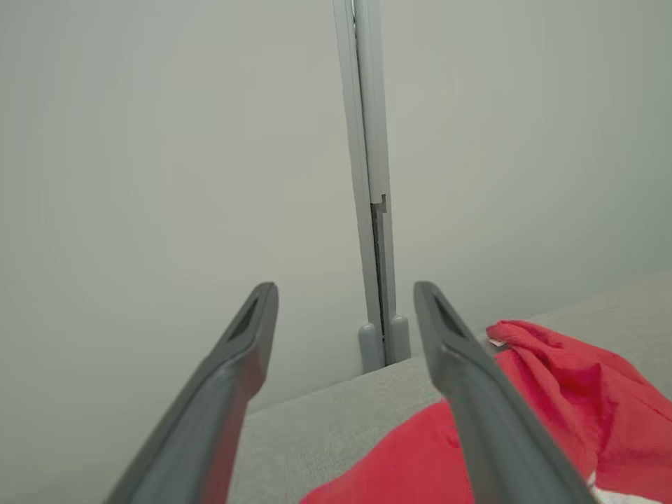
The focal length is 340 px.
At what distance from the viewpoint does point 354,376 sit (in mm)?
737

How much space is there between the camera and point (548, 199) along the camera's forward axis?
2.452 ft

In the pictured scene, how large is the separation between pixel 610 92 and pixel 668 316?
0.56 metres

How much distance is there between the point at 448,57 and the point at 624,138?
0.51 m

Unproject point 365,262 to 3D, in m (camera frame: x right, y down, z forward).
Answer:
(0.057, 0.022, 0.667)

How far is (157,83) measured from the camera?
0.49 m

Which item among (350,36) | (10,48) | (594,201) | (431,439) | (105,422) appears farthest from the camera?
(594,201)

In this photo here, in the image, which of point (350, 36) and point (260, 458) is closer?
point (260, 458)

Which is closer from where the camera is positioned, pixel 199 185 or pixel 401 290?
pixel 199 185

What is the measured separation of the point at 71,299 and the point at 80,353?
0.10m

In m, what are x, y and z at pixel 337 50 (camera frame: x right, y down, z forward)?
(0.003, -0.313, 0.544)

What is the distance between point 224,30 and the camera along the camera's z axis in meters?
0.49

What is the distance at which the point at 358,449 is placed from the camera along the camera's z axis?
0.934 ft

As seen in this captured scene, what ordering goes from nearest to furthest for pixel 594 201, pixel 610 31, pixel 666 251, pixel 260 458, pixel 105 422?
pixel 260 458, pixel 105 422, pixel 610 31, pixel 594 201, pixel 666 251

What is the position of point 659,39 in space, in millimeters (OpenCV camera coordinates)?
(708, -470, 705)

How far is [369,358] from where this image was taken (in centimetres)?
72.3

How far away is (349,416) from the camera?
32.5 centimetres

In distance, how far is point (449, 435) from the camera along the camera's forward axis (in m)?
0.27

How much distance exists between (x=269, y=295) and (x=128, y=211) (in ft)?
1.70

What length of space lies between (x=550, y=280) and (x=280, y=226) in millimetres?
680

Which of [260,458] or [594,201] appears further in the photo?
[594,201]

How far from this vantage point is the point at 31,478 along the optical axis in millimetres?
587

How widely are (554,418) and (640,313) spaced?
27.7 cm
